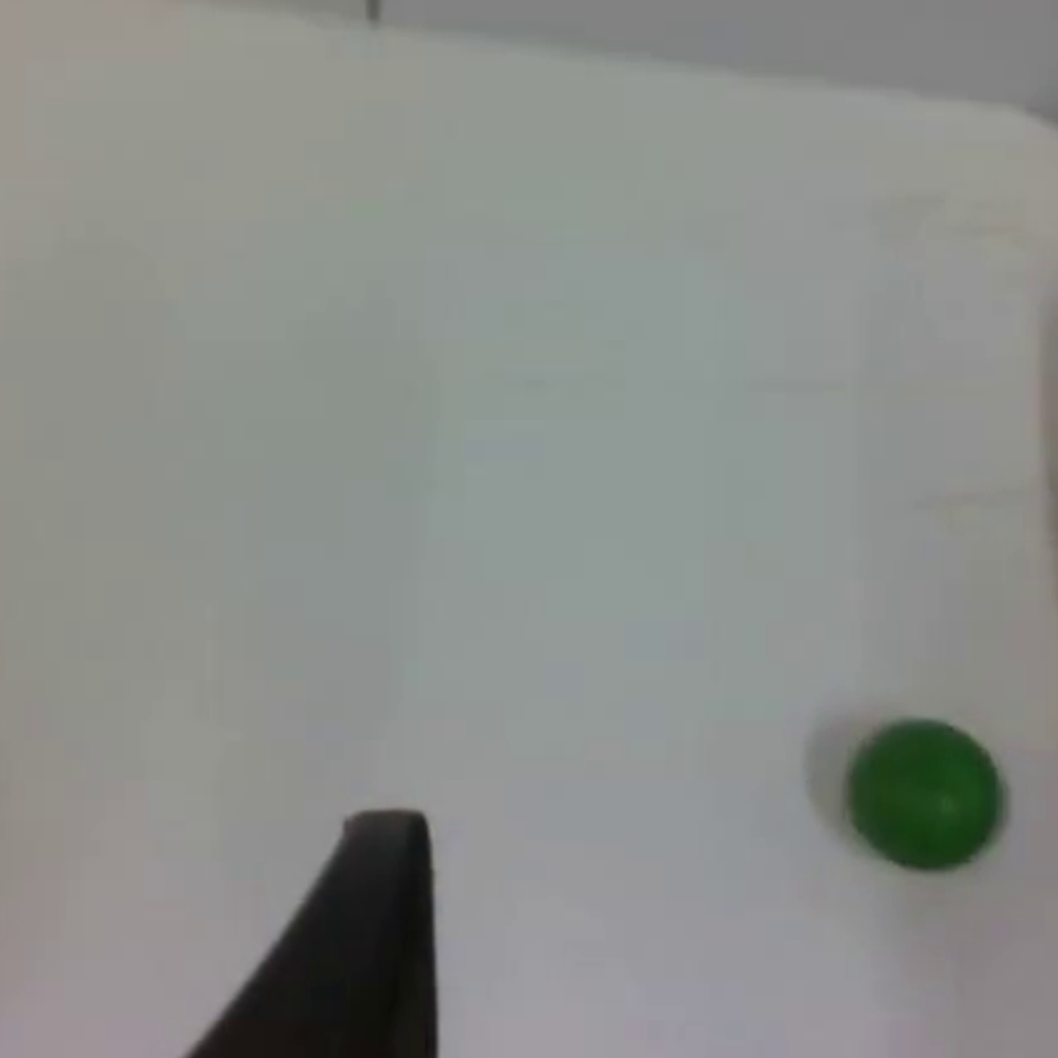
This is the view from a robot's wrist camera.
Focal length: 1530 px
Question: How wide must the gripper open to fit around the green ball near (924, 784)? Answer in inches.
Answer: about 1.7 in

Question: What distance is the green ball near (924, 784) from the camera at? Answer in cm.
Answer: about 42.9 cm

